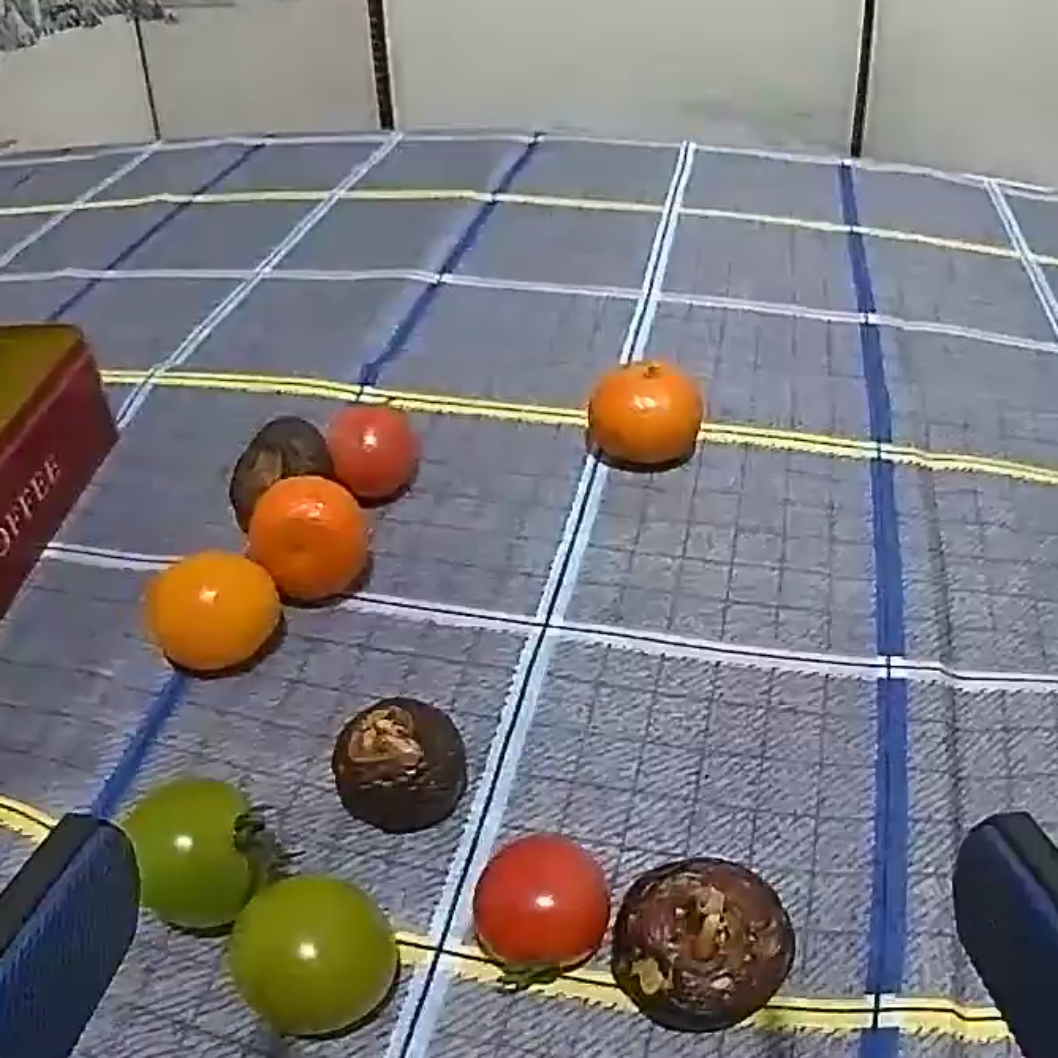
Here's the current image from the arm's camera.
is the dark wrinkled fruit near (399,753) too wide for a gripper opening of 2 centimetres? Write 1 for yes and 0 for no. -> 1
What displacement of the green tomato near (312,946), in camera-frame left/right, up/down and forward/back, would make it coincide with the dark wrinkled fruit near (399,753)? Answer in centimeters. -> right: 1.2; up: 3.1; forward: 5.0
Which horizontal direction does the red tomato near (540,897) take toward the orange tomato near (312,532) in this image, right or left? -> left
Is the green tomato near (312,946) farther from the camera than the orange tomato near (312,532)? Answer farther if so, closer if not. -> closer
